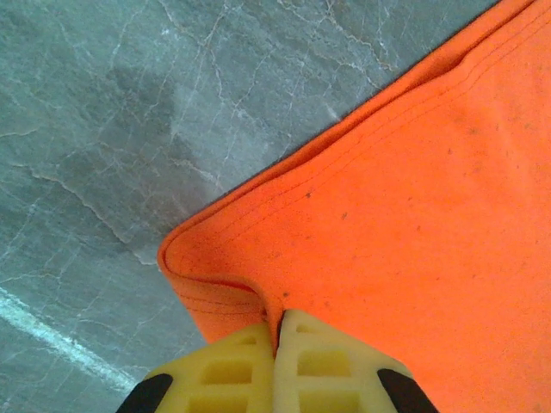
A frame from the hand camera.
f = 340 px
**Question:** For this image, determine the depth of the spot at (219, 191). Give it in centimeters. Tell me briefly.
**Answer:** The camera is separated from the spot at (219, 191) by 14.1 cm.

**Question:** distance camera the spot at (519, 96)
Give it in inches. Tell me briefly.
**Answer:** Along the camera's viewing axis, the spot at (519, 96) is 7.5 in out.

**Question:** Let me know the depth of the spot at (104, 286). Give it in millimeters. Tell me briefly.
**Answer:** Seen from the camera, the spot at (104, 286) lies at a depth of 134 mm.

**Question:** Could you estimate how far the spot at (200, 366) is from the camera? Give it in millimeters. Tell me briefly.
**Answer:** The distance from the camera to the spot at (200, 366) is 68 mm.

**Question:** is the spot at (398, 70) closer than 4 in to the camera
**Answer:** No

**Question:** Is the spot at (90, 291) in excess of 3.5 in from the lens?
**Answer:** Yes

